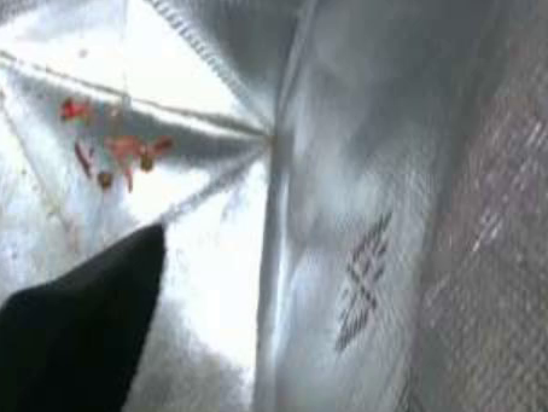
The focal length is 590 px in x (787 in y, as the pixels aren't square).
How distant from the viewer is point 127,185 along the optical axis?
33.9 centimetres

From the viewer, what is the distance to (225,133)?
1.182 ft

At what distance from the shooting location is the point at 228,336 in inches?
12.33

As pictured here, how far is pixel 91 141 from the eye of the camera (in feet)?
1.130

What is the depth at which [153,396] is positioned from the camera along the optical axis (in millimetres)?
297

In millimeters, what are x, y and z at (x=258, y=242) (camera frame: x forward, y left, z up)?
(336, 8, -16)

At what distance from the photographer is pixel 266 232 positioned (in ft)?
1.102

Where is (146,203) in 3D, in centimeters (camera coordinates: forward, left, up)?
(33.7, 7.0, 0.1)

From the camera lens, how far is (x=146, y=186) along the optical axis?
340 mm

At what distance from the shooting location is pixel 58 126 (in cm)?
34.3

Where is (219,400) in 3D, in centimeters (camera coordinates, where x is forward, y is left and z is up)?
(29.9, 2.7, -7.4)

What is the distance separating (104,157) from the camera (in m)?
0.343
